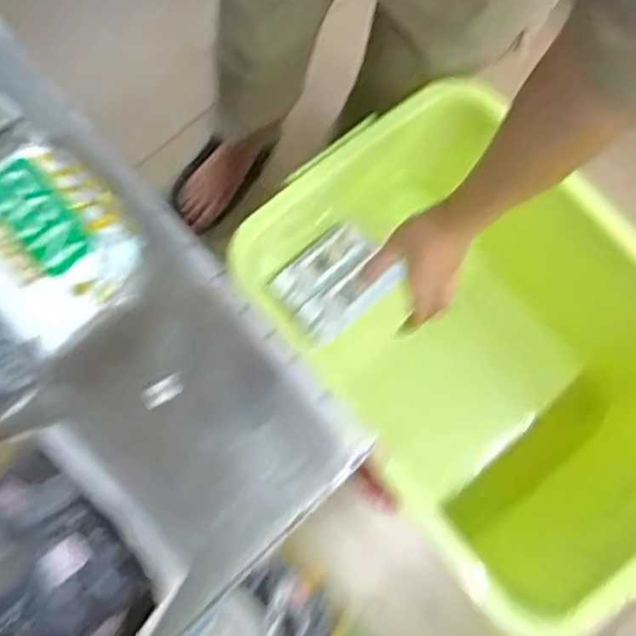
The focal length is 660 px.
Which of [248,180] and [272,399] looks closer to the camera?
[272,399]

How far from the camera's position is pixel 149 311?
57.9cm

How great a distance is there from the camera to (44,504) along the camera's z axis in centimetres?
50.4

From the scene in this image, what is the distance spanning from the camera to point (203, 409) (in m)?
0.55

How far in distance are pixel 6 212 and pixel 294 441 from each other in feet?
0.96

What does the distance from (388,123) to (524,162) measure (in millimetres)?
219

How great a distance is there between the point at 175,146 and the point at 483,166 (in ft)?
3.02

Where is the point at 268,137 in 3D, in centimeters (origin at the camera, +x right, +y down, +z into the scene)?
(-10.4, -38.0, 135.1)

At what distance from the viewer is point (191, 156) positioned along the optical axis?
4.581 feet

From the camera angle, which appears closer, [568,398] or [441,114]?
[441,114]

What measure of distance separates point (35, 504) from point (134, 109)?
1070 millimetres

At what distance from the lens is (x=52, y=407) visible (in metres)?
0.56

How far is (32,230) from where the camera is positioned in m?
0.49

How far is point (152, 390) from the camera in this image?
0.55 metres

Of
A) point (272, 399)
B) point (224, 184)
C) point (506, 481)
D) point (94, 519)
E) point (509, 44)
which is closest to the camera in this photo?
point (94, 519)

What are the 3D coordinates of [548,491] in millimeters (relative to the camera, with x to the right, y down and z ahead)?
(290, 215, 958)

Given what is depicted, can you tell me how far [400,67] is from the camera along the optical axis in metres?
0.84

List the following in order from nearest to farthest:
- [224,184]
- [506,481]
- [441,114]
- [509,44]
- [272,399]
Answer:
[272,399] < [509,44] < [441,114] < [506,481] < [224,184]

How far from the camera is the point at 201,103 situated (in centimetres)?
140.6

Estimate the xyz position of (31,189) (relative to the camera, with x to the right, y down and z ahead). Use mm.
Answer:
(-232, -103, 502)

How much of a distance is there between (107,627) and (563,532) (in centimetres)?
58.0

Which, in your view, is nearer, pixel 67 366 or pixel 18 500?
pixel 18 500

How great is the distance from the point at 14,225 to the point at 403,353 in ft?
3.35
